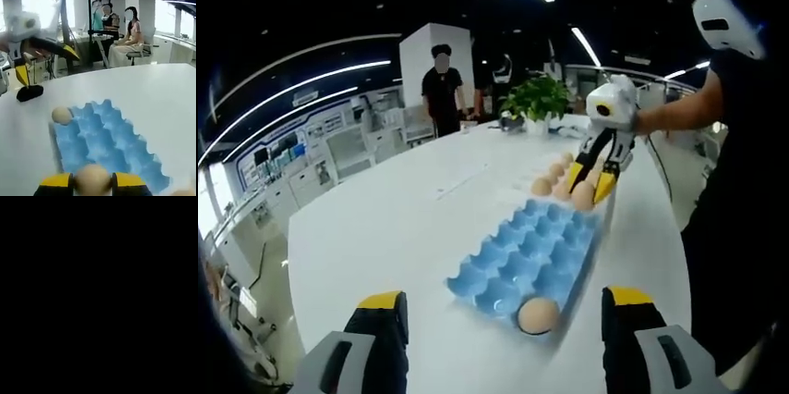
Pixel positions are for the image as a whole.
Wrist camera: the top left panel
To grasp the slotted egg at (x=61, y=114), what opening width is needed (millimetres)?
43 mm, roughly.
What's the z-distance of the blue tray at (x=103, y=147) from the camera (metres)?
Depth: 0.217 m.
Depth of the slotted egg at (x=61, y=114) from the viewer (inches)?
Looks like 10.2 in.
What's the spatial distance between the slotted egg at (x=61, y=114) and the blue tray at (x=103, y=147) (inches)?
I'd say 4.3 in.
